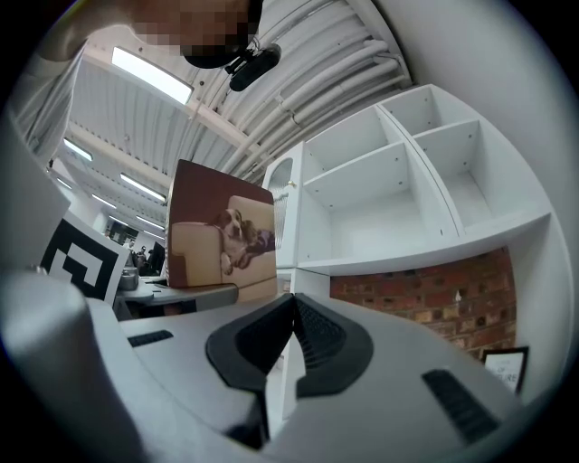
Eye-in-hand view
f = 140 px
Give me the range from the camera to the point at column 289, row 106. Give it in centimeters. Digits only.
92.2
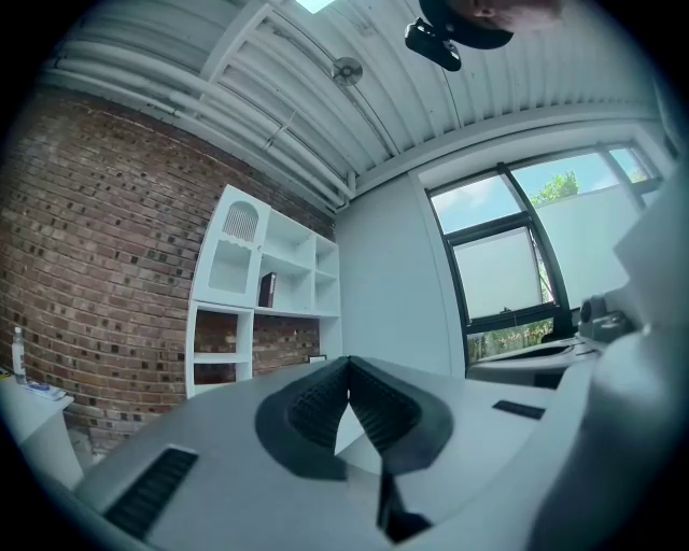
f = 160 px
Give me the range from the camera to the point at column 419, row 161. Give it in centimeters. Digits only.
140.2
